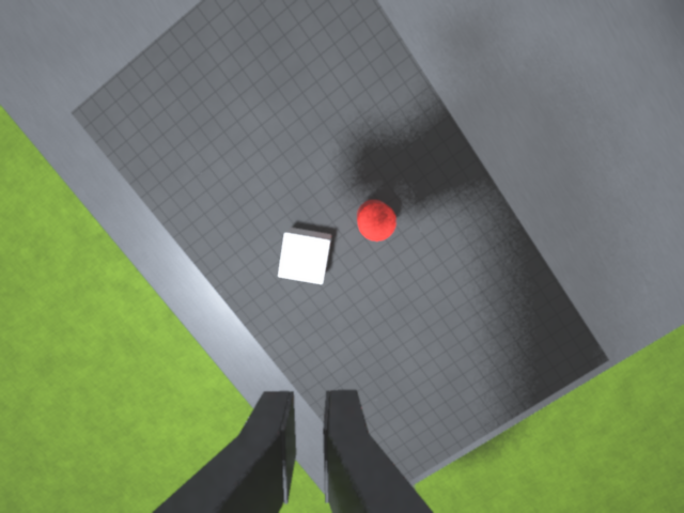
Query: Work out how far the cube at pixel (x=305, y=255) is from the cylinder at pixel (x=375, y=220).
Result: Close to 69 mm.
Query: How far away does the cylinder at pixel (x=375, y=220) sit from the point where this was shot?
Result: I'd say 320 mm.
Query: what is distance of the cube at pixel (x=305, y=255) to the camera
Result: Depth: 340 mm.
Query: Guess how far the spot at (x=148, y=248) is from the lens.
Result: Depth: 381 mm.
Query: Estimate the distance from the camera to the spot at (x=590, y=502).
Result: Looks like 1186 mm.
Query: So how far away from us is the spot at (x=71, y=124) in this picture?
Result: I'd say 360 mm.
